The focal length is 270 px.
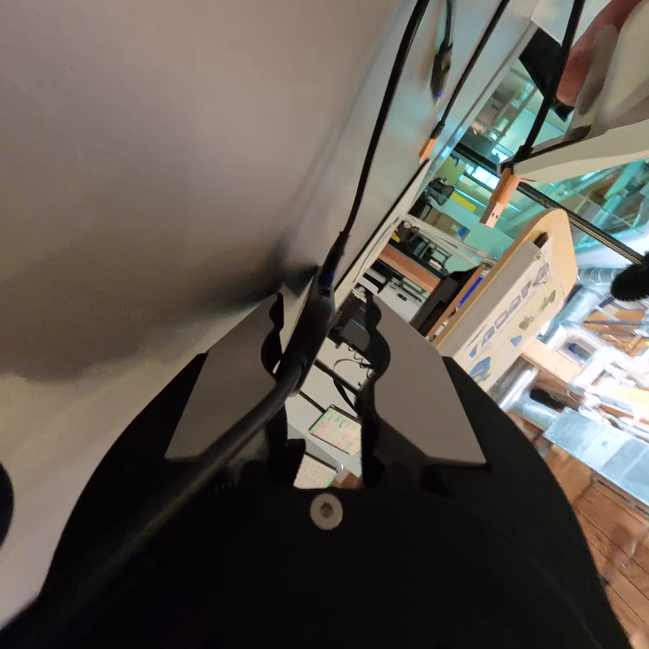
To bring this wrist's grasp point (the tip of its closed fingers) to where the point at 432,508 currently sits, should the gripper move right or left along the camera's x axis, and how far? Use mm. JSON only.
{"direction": "right", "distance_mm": 19}

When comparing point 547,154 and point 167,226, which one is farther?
point 547,154

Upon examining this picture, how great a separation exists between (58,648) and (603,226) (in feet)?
17.51

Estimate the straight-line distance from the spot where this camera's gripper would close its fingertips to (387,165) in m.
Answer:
0.11

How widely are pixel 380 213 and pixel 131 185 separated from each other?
0.881ft

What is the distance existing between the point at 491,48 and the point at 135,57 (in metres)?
0.35

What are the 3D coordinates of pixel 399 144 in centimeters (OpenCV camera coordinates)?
(5.0, -11.9, 18.0)

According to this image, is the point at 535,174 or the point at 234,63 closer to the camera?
the point at 234,63

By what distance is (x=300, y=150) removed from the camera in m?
0.09

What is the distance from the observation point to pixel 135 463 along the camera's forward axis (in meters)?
0.06

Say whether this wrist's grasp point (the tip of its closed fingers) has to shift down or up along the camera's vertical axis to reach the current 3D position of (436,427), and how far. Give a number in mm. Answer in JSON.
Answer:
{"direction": "down", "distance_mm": 41}

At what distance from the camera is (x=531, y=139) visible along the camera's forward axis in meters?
0.14

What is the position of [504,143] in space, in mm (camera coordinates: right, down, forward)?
(3097, -3108, 4676)

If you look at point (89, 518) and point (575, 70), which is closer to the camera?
point (89, 518)

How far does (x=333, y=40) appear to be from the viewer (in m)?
0.07

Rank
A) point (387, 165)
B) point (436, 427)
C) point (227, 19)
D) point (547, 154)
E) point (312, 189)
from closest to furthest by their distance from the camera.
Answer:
point (227, 19) → point (436, 427) → point (312, 189) → point (547, 154) → point (387, 165)

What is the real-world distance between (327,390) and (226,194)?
3.87 m

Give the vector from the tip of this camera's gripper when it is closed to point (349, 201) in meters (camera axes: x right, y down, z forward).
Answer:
(0.015, -0.059, 0.012)

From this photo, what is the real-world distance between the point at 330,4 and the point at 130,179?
5.8 centimetres

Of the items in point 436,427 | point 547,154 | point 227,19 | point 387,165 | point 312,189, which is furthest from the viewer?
point 387,165

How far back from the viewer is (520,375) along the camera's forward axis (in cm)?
280.5

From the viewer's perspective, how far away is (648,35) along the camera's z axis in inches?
4.37

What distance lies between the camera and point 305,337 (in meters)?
0.10

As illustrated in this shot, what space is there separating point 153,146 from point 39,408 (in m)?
0.06

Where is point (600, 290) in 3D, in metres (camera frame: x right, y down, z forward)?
(2.983, -0.363, 2.943)

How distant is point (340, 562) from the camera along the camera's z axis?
44mm

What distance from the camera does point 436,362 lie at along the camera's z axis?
9.0 cm
